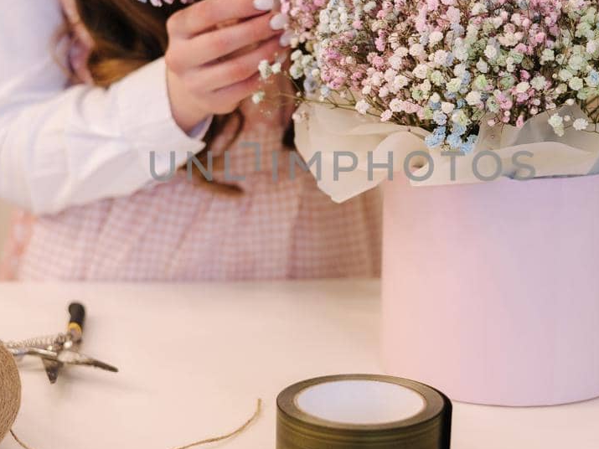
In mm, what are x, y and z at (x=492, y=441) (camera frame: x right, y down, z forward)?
(154, 174, 920)

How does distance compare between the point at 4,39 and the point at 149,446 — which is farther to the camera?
the point at 4,39

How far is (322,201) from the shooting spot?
1.53m

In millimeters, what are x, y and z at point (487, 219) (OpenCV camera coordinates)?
(155, -5, 937)

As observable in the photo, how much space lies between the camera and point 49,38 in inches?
58.1

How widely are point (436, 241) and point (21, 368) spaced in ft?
1.34

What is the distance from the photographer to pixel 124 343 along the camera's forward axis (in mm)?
1151

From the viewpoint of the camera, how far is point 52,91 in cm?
150

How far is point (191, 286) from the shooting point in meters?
1.35

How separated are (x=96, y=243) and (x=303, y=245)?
0.89ft

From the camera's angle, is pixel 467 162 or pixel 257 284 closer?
pixel 467 162

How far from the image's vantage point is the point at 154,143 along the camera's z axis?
4.38 ft

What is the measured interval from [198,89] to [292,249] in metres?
0.39

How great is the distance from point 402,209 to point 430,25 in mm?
189

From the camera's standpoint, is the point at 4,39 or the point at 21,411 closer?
the point at 21,411

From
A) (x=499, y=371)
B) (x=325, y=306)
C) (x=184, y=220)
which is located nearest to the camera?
(x=499, y=371)

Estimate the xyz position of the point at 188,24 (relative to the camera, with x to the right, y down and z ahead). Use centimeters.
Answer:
(-11, -20, 117)

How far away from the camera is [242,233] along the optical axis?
1508 mm

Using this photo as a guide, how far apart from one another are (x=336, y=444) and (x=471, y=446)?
19 centimetres

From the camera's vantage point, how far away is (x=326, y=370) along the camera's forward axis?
1.08m

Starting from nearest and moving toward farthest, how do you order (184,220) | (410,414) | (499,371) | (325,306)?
(410,414), (499,371), (325,306), (184,220)

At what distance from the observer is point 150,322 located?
1.21 metres

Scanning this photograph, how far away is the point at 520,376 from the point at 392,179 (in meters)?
0.20
